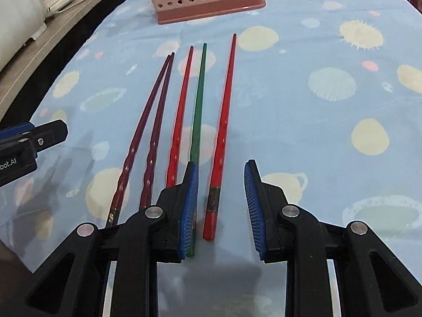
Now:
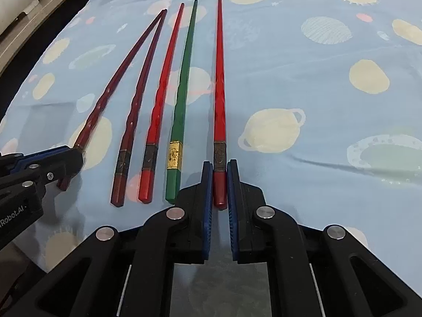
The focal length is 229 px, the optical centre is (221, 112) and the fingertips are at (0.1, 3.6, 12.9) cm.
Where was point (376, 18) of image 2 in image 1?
[381, 66]
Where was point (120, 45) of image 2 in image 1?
[130, 91]
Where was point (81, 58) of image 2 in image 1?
[92, 99]
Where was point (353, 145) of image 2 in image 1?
[348, 208]
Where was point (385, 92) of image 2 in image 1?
[384, 153]
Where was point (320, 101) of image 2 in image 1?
[322, 165]
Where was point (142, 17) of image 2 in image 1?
[151, 59]
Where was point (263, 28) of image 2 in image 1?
[270, 83]
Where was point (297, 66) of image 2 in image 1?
[303, 128]
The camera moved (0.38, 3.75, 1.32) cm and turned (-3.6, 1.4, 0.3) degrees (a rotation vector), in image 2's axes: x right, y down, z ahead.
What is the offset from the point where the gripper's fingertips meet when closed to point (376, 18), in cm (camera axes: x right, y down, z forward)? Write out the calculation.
Same point in image 1: (381, 66)
Lens distortion: too large to triangulate
Depth ≈ 19.1 cm
Right of the camera ≈ 17.0 cm
Down from the camera ≈ -10.2 cm
From the fingertips = (right, down, depth) - fingertips = (17.0, -10.2, 19.1) - (0.1, 3.6, 12.9) = (16.9, -13.8, 6.2) cm
Is that point where the fingertips would close? no
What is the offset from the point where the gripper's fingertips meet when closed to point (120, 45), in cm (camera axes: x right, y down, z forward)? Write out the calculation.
Same point in image 1: (130, 91)
Lens distortion: too large to triangulate
Depth ≈ 24.6 cm
Right of the camera ≈ -12.1 cm
Down from the camera ≈ -8.0 cm
From the fingertips = (right, down, depth) - fingertips = (-12.1, -8.0, 24.6) - (0.1, 3.6, 12.9) = (-12.2, -11.6, 11.7) cm
Is that point where the fingertips would close? no
